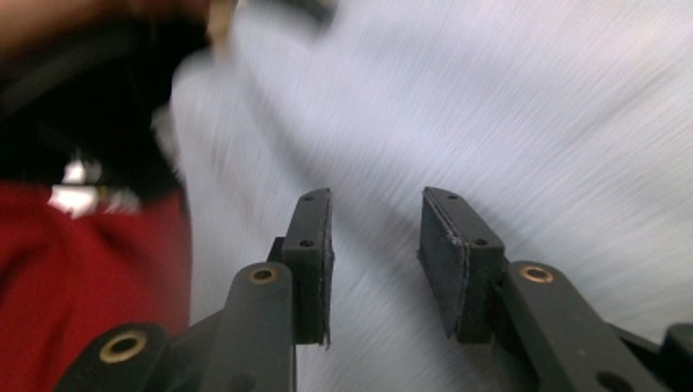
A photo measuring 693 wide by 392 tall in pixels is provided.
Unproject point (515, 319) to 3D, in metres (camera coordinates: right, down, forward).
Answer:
(0.030, 0.022, 0.063)

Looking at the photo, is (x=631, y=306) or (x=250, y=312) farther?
(x=631, y=306)

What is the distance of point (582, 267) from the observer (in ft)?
0.318

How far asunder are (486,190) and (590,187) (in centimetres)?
3.3

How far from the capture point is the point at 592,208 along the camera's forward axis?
0.339ft

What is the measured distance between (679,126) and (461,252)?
77mm

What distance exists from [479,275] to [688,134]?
75 mm

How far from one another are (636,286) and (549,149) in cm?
5.0

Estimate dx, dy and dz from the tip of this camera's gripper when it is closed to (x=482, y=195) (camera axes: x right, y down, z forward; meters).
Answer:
(0.041, -0.007, 0.017)

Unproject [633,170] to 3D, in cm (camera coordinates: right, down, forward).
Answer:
(8.2, -0.7, 10.0)

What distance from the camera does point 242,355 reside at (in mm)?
52

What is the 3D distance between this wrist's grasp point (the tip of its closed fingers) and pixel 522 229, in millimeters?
48

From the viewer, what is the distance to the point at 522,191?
0.394 ft

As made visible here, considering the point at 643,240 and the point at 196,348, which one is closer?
the point at 196,348

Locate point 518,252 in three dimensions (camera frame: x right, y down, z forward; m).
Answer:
(0.054, 0.018, 0.111)

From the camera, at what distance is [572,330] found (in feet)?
0.183

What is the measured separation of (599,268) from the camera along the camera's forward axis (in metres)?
0.095

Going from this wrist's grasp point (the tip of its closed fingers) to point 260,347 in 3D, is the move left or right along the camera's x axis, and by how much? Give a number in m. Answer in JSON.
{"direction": "left", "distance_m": 0.022}

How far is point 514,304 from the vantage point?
2.60 inches

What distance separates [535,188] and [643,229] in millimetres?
31

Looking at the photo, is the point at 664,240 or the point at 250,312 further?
the point at 664,240

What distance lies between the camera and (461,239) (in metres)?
0.077

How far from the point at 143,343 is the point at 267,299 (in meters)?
0.020

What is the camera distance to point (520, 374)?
6.1 centimetres
